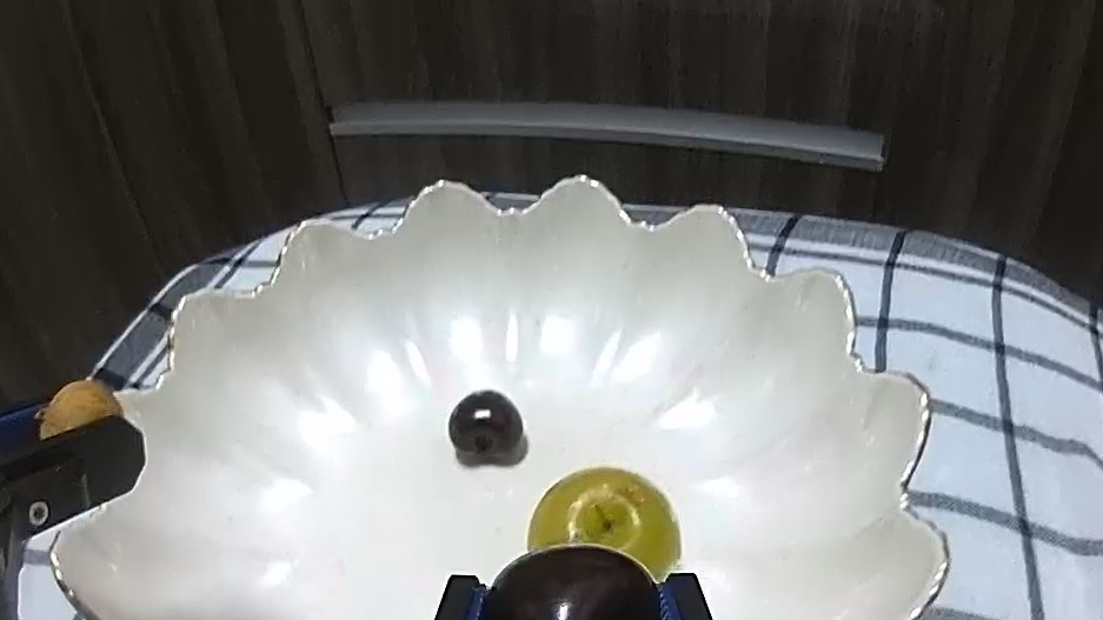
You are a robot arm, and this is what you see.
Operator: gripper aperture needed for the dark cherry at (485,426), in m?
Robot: Best guess: 0.029m.
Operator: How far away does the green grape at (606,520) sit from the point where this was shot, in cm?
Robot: Somewhere near 21.2cm.
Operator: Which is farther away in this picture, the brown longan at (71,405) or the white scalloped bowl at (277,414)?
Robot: The white scalloped bowl is further.
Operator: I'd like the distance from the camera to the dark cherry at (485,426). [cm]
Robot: Roughly 27.4cm.
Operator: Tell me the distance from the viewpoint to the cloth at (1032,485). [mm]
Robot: 259mm from the camera.
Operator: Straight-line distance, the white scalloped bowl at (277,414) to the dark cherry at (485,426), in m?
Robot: roughly 0.094m
